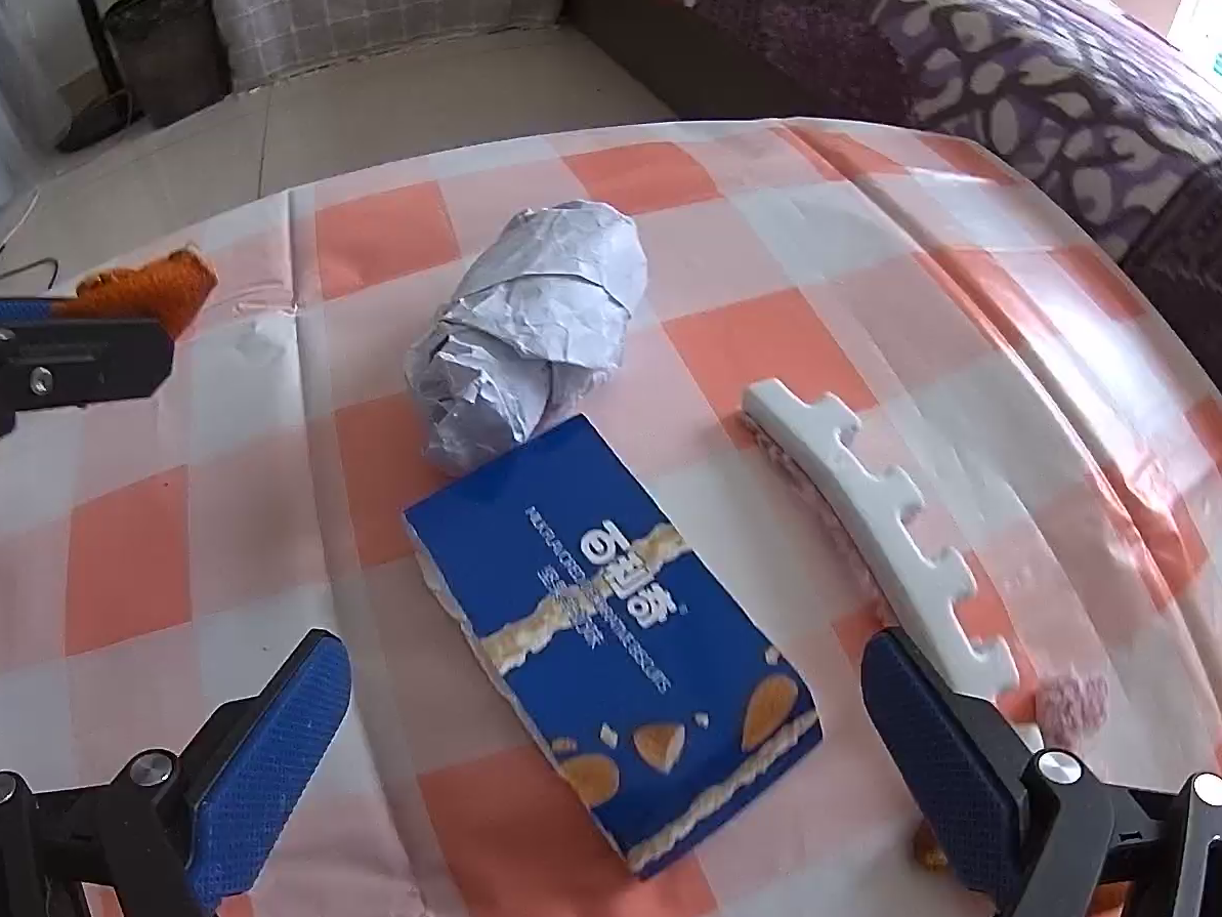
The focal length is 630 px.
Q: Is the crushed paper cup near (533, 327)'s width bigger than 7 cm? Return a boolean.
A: false
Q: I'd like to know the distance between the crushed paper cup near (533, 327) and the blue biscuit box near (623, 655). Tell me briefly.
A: Looks like 8.0 cm.
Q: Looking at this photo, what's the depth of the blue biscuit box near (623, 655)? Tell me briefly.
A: Around 13.4 cm.
